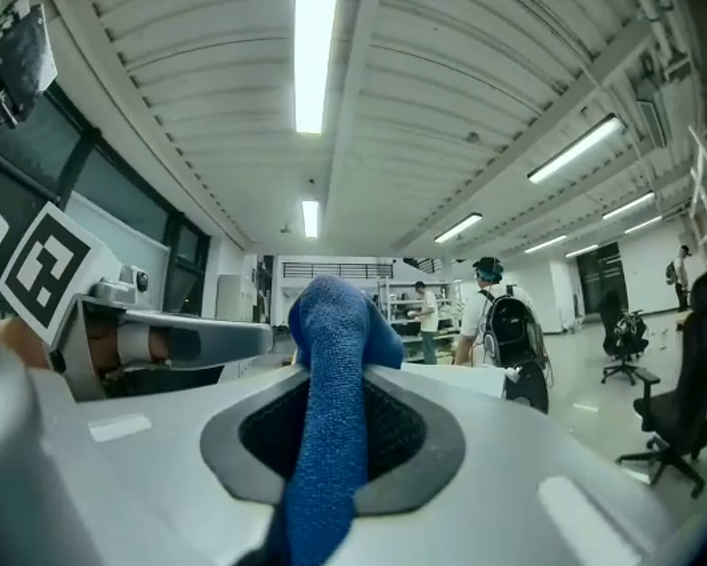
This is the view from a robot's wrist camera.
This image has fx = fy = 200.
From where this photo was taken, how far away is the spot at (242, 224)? approximately 10.6 ft
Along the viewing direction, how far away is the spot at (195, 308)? approximately 8.8 ft
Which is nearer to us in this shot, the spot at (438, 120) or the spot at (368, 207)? the spot at (438, 120)
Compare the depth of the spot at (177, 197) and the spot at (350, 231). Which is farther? the spot at (350, 231)
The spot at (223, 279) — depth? approximately 9.5 ft
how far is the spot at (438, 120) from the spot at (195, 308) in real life approximately 13.3 ft
